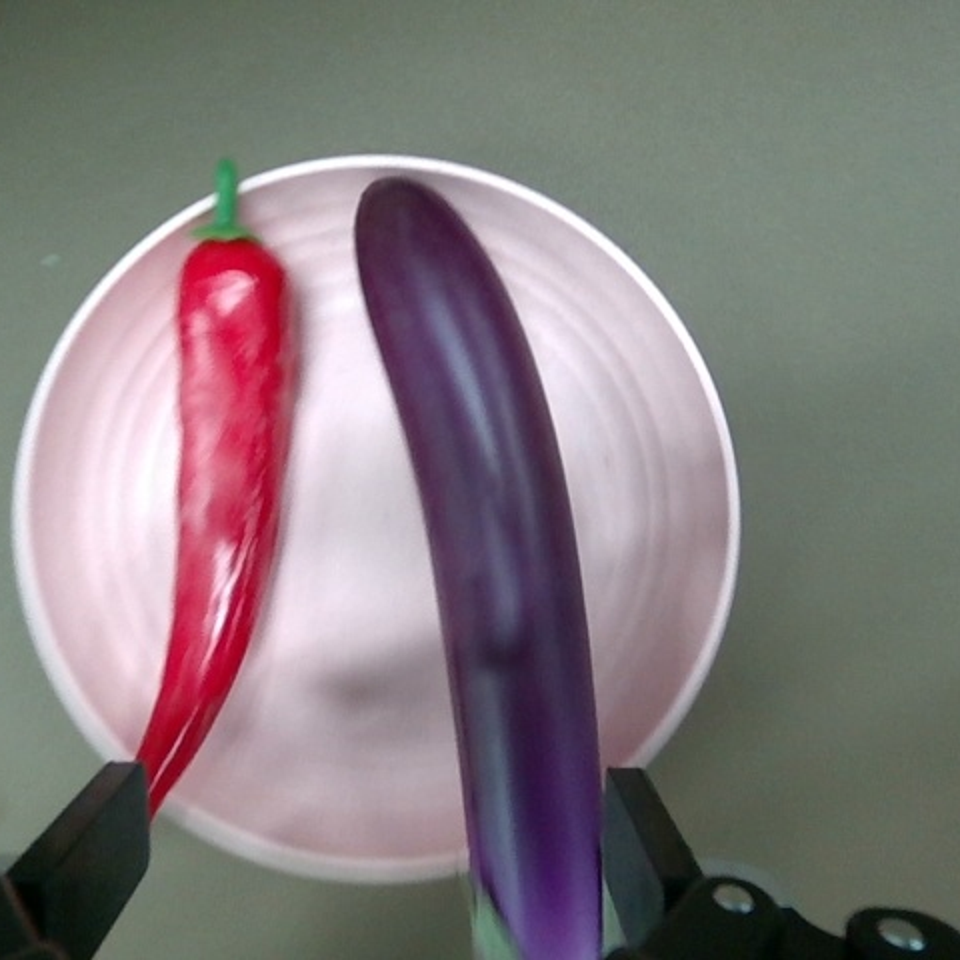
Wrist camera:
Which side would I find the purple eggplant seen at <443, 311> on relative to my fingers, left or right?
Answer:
Right!
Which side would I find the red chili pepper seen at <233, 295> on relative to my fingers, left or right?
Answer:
Left!
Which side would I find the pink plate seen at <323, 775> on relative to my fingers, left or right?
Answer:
Left!
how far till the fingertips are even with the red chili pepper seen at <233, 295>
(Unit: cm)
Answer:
4 centimetres more.
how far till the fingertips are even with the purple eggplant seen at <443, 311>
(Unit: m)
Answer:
That'd be 0.03 metres.
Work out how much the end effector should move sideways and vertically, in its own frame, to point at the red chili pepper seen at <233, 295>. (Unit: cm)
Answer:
It's 4 centimetres left and 11 centimetres up.
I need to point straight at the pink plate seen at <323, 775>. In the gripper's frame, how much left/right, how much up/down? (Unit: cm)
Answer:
The gripper should go 2 centimetres left and 3 centimetres down.
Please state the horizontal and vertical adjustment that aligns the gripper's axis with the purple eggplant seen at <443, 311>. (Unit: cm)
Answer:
Shift 1 centimetre right and 10 centimetres up.
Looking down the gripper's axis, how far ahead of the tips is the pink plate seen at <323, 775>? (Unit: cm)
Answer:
Estimated 7 centimetres.
